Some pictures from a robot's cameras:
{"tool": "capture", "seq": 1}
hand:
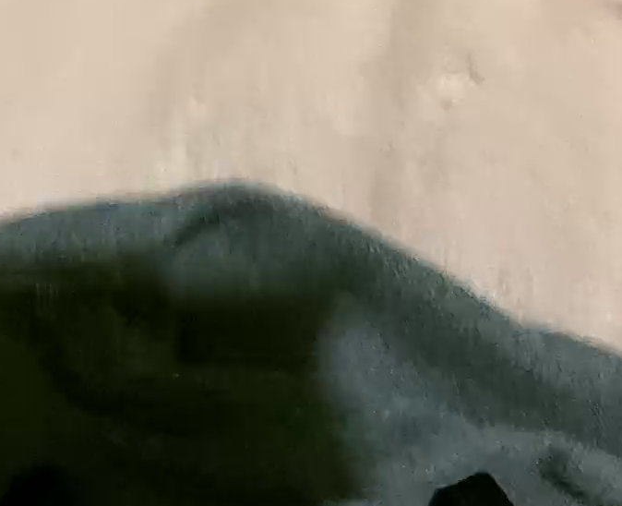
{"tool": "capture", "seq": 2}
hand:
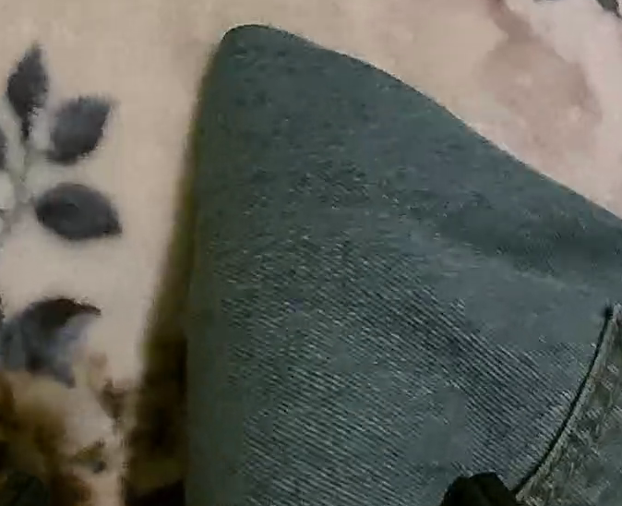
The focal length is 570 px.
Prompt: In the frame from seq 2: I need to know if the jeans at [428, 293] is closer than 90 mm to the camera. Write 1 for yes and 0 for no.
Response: 0

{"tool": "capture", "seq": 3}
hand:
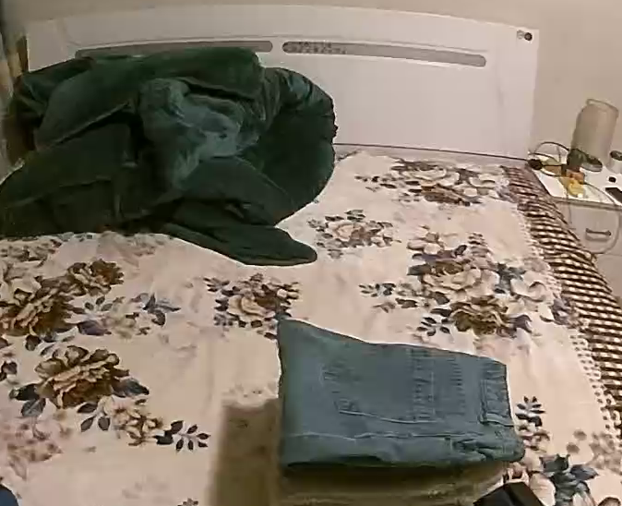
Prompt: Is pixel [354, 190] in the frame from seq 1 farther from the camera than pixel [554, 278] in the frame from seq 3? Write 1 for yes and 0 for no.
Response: 0

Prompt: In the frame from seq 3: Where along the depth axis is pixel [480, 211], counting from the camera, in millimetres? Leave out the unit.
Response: 1631

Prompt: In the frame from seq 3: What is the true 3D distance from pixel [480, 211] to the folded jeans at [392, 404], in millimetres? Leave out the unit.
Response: 1079

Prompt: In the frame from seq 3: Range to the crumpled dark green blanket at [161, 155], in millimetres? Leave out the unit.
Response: 1389

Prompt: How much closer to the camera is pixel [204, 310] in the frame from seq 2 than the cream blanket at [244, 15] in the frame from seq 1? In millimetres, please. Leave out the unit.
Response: 25

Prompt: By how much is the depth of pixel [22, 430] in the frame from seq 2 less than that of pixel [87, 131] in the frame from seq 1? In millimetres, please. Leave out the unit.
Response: 20

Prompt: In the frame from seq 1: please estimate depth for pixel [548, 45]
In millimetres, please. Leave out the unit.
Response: 151

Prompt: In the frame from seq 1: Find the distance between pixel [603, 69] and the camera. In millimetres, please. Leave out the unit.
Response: 150

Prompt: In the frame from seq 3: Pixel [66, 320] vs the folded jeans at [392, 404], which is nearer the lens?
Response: folded jeans at [392, 404]

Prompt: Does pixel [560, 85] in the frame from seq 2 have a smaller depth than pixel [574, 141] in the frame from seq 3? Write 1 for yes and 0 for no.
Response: 1

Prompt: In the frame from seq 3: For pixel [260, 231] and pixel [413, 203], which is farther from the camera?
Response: pixel [413, 203]

